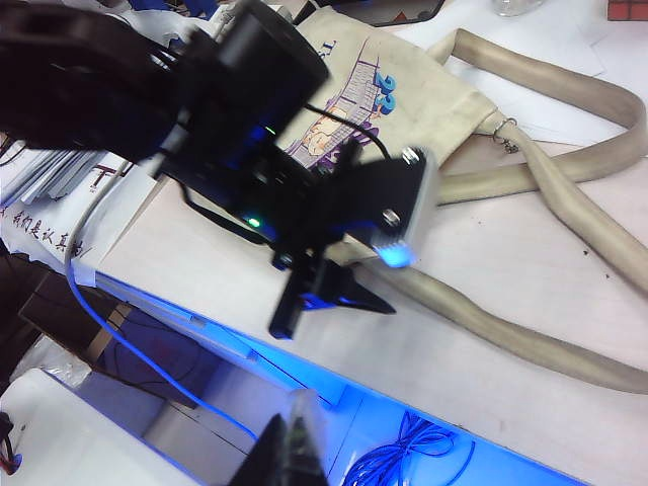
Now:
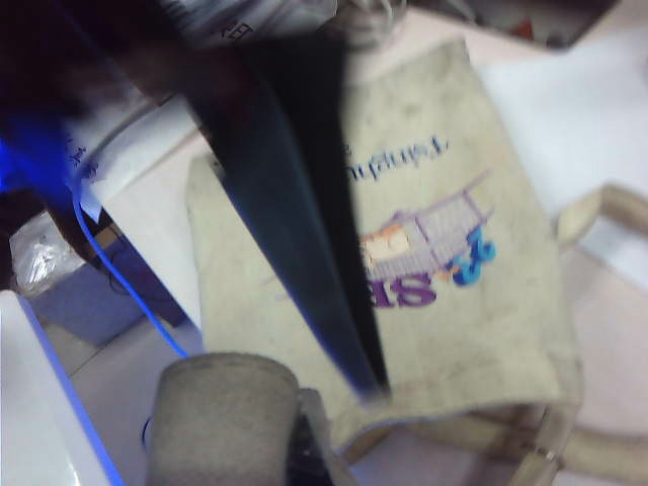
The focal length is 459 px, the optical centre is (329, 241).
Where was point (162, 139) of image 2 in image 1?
[132, 199]
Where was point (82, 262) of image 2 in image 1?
[87, 372]
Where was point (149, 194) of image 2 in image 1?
[135, 245]
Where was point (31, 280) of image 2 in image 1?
[43, 407]
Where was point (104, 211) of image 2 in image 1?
[98, 272]
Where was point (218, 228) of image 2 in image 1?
[203, 244]
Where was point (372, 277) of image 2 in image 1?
hidden
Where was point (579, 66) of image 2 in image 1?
[446, 21]
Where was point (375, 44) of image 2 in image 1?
hidden
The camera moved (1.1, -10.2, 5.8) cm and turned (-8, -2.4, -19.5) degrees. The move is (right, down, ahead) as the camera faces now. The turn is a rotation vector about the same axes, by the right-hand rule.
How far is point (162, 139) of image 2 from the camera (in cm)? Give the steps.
Same point in image 1: (132, 199)
Lens distortion: small
Without the rotation = (132, 199) rotated by (8, 2.4, 19.5) degrees = (185, 74)
Shift in y = 74 - 139 = -65 px
Pixels from centre = 74 - 241 = -167 px
Depth = (focal length · move down - pixels from centre · move ahead) / shift = (459 · (-10.2) - (-167) · 5.8) / (-65) = (-4681.8 - (-968.6)) / (-65) = -3713.2 / (-65) = 57.1 cm
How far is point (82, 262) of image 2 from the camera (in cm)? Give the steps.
Same point in image 1: (87, 372)
Lens distortion: small
Without the rotation = (87, 372) rotated by (8, 2.4, 19.5) degrees = (97, 223)
Shift in y = 223 - 262 = -39 px
Pixels from centre = 223 - 241 = -18 px
Depth = (focal length · move down - pixels from centre · move ahead) / shift = (459 · (-10.2) - (-18) · 5.8) / (-39) = (-4681.8 - (-104.4)) / (-39) = -4577.4 / (-39) = 117.4 cm
